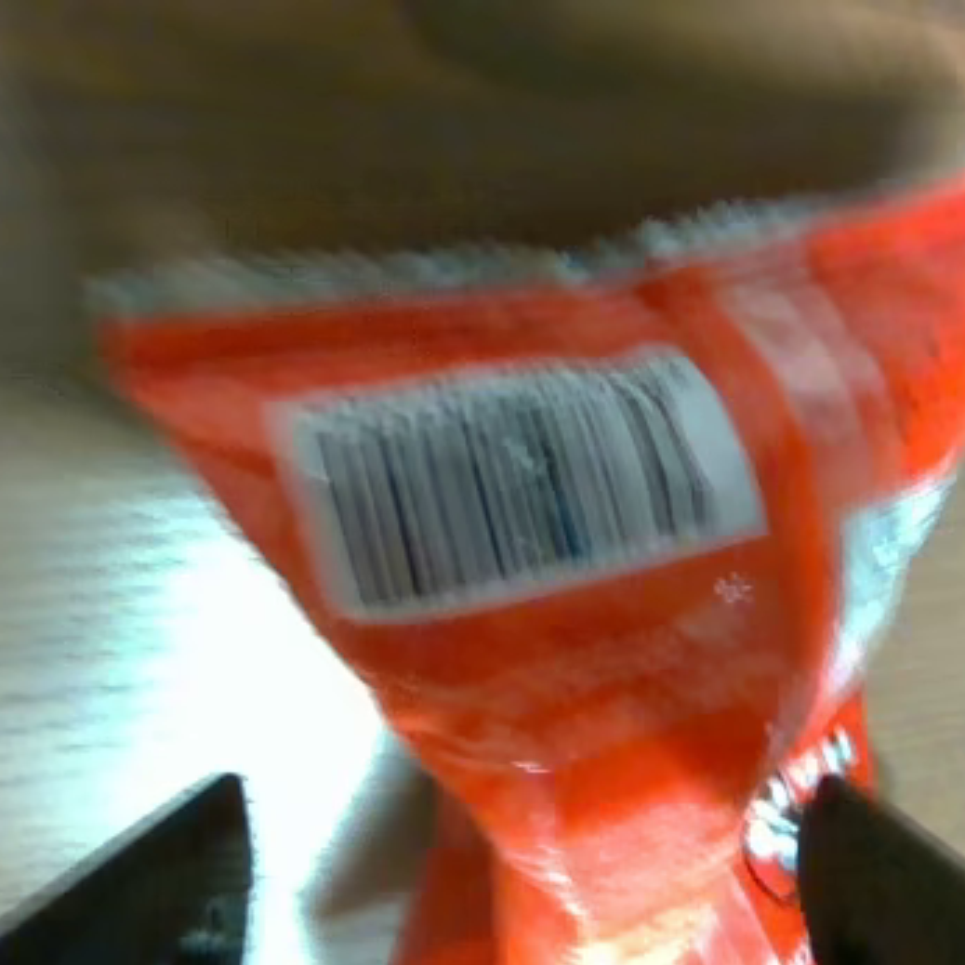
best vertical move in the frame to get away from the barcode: down
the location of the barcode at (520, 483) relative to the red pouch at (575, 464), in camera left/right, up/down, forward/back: 6 mm to the left, 2 mm down and 1 mm back
